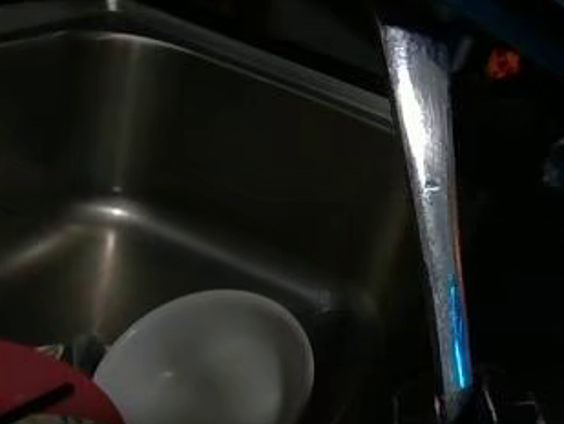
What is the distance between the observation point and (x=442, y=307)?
9.8cm

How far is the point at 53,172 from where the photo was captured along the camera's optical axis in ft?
2.18

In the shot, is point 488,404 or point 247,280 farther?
point 247,280

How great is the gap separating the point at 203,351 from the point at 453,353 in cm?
48.3

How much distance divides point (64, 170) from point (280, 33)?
225 millimetres

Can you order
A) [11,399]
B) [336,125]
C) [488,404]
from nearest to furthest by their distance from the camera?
[488,404], [11,399], [336,125]

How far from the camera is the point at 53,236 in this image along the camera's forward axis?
26.45 inches

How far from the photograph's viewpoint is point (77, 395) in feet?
1.68

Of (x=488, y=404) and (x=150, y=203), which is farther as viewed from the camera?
(x=150, y=203)

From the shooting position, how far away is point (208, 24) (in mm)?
683

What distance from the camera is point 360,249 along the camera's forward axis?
0.67 metres

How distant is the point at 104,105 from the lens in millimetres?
666

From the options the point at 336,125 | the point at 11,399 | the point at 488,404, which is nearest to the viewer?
the point at 488,404

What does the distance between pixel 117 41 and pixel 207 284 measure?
0.22 metres

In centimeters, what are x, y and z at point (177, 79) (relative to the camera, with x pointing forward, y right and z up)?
(66.8, -8.8, 11.4)

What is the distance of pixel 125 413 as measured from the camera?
20.16 inches

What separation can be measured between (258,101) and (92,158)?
6.07 inches

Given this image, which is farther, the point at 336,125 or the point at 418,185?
the point at 336,125

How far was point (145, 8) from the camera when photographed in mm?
685

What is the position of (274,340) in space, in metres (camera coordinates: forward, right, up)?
(0.558, -0.005, -0.096)

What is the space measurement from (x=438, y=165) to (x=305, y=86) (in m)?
0.55

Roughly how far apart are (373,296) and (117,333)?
0.730ft

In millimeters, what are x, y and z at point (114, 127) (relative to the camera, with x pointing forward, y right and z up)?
(677, -143, 73)
